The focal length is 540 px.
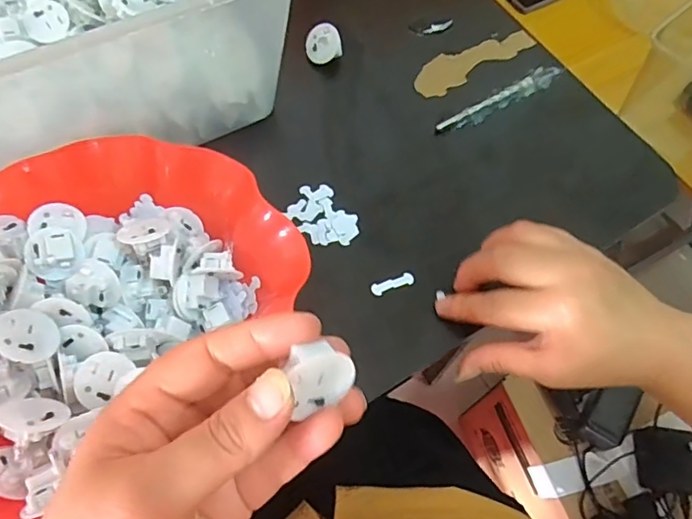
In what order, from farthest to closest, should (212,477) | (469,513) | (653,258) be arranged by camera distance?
1. (653,258)
2. (469,513)
3. (212,477)

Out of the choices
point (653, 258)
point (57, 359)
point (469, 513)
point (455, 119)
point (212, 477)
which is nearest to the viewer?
point (212, 477)

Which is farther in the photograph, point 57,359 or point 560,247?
point 560,247

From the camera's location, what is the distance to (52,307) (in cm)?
30.5

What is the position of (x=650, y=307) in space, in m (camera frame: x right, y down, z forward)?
(0.185, 0.029, 0.329)

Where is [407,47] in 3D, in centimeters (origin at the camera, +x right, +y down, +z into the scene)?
(5.6, -19.4, 49.5)

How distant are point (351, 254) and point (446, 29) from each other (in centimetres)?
25.8

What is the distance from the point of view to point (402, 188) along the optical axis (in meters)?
0.42

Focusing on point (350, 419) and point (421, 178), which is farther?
point (421, 178)

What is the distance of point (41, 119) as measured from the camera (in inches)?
15.18

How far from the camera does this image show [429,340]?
0.36 metres

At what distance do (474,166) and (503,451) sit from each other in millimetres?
617

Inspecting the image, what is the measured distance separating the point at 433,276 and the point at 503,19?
289 mm

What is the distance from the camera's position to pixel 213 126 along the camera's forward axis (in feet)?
1.40

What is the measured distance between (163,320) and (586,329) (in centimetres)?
25.5

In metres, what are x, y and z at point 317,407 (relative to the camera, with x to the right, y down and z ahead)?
(-0.011, 0.058, 0.212)

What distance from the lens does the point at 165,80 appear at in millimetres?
391

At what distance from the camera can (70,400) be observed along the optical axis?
0.29 metres

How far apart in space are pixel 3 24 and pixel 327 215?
0.920ft

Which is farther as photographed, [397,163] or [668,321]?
[397,163]

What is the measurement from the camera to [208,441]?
0.18 m

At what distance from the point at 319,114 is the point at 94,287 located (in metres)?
0.23

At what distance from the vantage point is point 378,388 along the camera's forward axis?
334 mm
